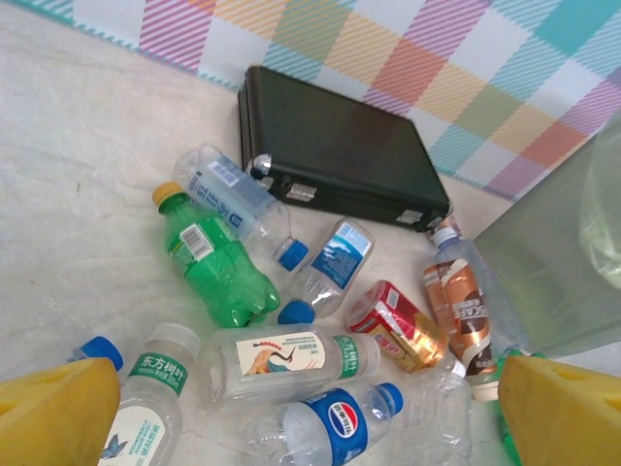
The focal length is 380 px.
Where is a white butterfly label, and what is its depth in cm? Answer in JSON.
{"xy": [137, 432], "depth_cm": 22.9}
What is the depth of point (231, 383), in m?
0.271
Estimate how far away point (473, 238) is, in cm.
64.6
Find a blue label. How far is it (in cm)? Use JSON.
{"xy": [335, 407], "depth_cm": 29.7}
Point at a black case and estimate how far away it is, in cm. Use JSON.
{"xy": [326, 150], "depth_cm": 47.9}
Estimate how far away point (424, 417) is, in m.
0.348
